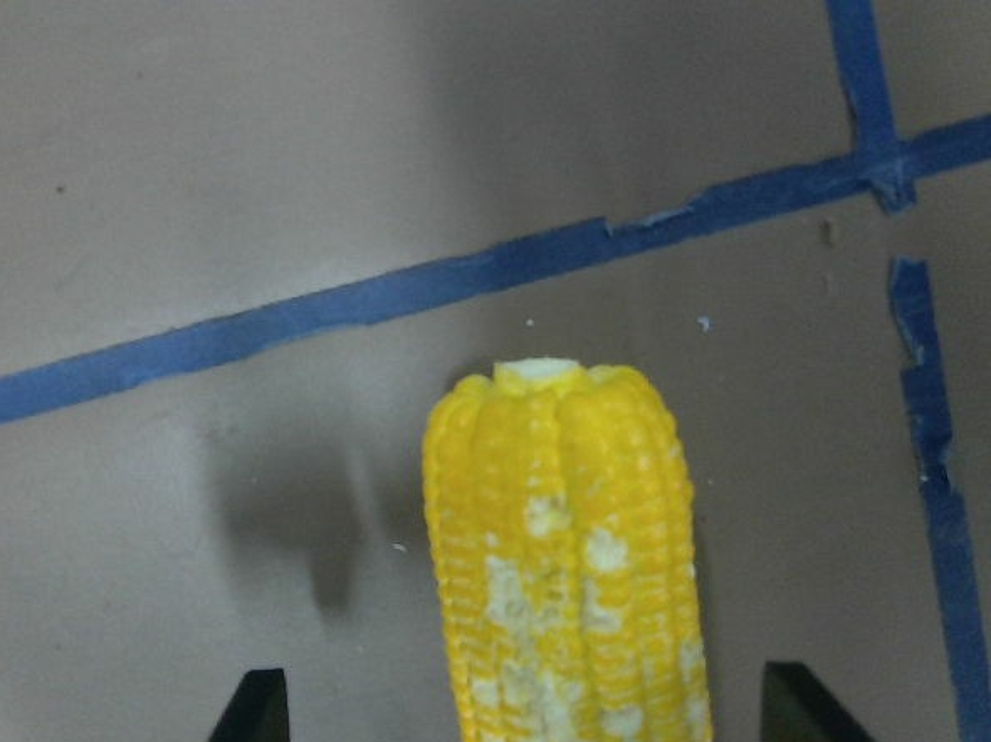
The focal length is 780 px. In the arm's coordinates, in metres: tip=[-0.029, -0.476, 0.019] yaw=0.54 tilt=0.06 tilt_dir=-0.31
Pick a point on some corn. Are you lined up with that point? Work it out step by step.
Corn: pixel (560, 491)
Going straight down, the gripper lands at: (518, 684)
Gap right in the image ≈ 0.004 m
Gap up in the image ≈ 0.048 m
Image right, in the arm's axes = (cos(yaw), sin(yaw)) = (cos(0.54), sin(0.54)) = (0.858, 0.514)
Image up, in the arm's axes = (-sin(yaw), cos(yaw)) = (-0.514, 0.858)
Move = gap right × image right + gap up × image up = 0.004 × (0.858, 0.514) + 0.048 × (-0.514, 0.858) = (-0.021, 0.043) m
Target = tip + move = (-0.029, -0.476) + (-0.021, 0.043) = (-0.050, -0.433) m
Length of the move = √((-0.021)² + 0.043²) = 0.048 m
Lined up (within 0.02 m)? 0.048 ≥ 0.02, so no
